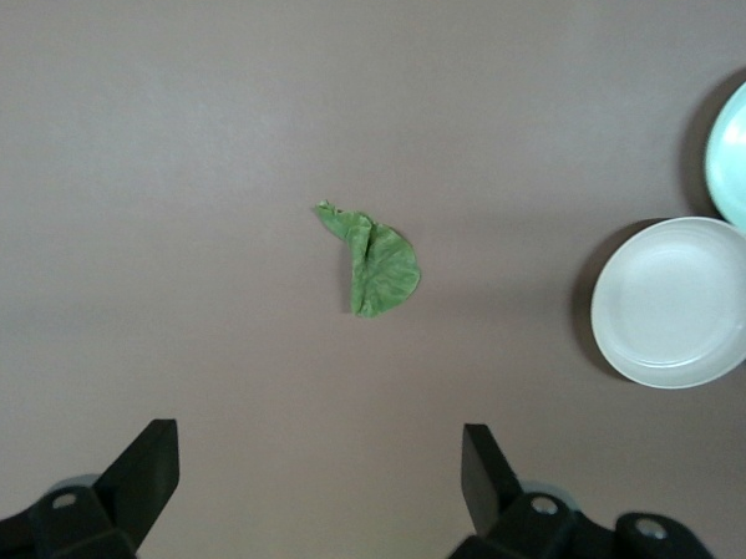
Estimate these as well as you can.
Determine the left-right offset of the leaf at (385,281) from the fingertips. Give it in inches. 1.9 inches right
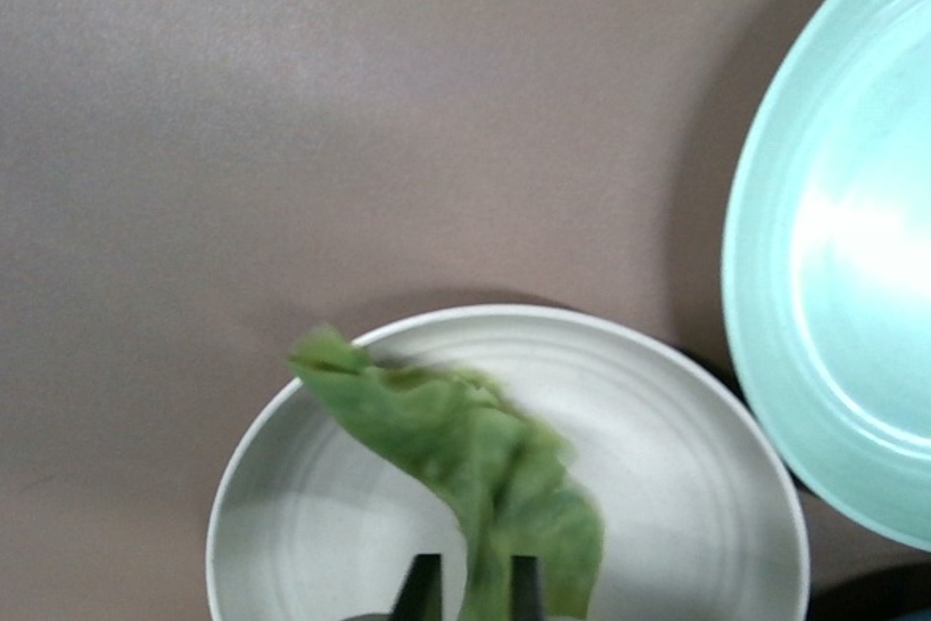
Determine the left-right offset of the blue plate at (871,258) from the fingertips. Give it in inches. 4.7 inches right
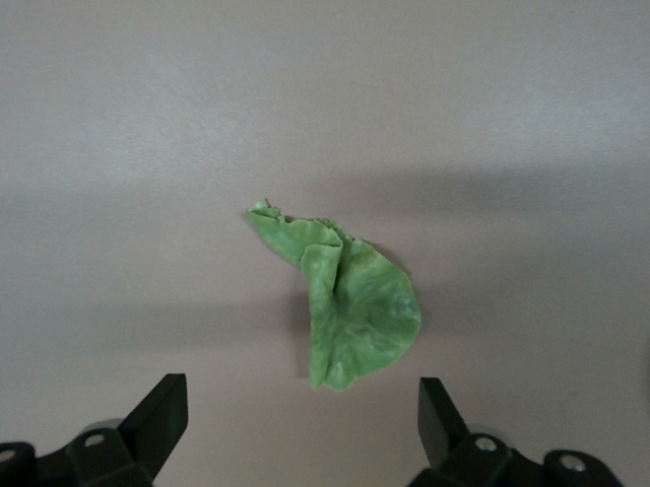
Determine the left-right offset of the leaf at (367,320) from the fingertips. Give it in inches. 1.5 inches right
